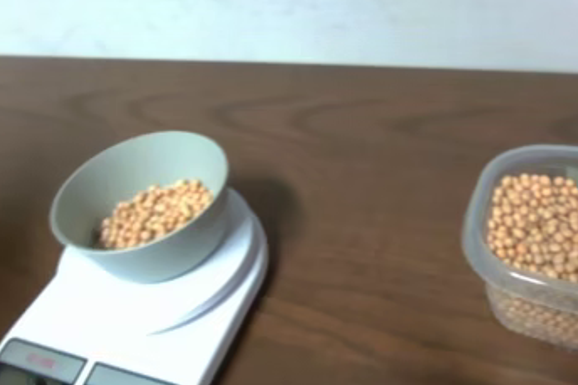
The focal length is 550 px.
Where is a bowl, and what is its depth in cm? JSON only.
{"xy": [165, 157], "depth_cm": 40.9}
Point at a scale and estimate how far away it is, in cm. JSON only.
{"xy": [121, 340], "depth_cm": 35.2}
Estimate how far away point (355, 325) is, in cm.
35.9
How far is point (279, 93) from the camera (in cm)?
58.4
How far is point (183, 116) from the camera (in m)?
0.580
